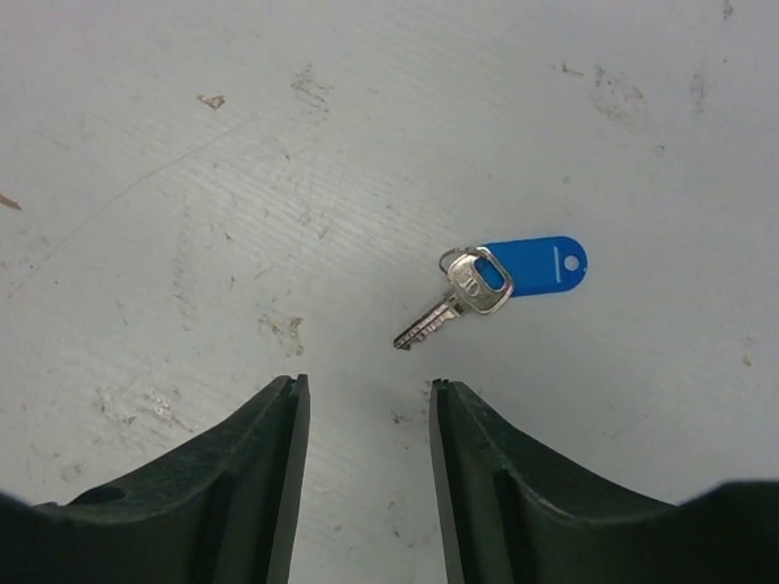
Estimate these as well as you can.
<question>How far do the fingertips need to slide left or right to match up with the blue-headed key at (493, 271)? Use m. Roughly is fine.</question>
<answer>0.05 metres right, roughly.</answer>
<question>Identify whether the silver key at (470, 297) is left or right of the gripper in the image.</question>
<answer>The answer is right.</answer>
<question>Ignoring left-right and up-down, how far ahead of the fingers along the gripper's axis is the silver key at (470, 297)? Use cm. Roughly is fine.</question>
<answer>About 7 centimetres.</answer>
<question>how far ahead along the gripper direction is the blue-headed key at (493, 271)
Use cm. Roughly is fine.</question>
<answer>8 centimetres forward.</answer>
